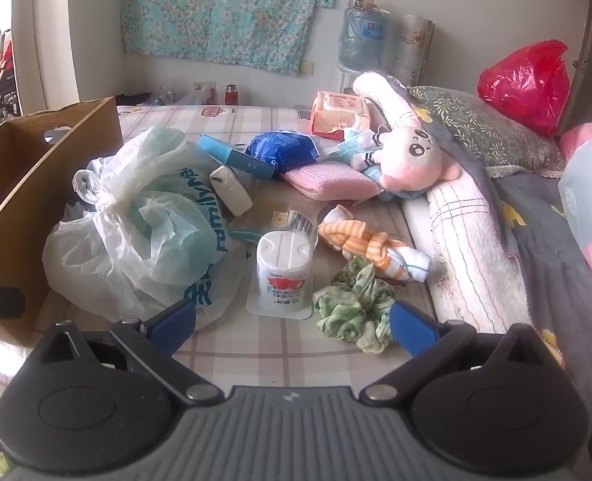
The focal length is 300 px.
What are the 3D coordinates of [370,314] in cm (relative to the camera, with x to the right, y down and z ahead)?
(6.6, 6.5, 26.1)

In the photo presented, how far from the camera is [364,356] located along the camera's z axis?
0.255 metres

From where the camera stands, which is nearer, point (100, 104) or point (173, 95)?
point (100, 104)

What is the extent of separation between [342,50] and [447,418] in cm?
188.1

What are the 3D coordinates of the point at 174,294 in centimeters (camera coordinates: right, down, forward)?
(-10.6, 4.8, 25.2)

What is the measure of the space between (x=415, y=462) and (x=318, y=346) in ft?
0.758

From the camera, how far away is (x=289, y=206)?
13.29 inches

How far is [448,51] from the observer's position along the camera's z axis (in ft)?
5.083

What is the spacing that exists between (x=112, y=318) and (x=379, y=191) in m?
0.341

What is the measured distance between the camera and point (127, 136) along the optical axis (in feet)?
1.765

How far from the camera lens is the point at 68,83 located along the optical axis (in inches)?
45.33

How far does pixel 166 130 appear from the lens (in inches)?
12.79

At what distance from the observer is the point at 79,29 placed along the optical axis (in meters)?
1.012

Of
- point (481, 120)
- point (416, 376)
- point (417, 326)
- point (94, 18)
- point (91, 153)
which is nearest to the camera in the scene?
point (416, 376)

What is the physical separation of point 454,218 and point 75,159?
0.483 metres

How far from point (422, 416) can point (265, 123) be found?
62.4cm

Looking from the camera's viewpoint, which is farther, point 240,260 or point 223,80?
point 223,80

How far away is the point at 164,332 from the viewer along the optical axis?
0.318 ft

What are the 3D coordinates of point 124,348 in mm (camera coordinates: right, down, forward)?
(-46, 30, 70)

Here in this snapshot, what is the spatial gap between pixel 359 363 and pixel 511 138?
22.49 inches

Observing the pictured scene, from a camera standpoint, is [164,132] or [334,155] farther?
[334,155]

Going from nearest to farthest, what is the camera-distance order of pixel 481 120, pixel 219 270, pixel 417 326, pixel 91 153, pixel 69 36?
pixel 417 326 < pixel 219 270 < pixel 91 153 < pixel 481 120 < pixel 69 36

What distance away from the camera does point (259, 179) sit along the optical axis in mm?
392
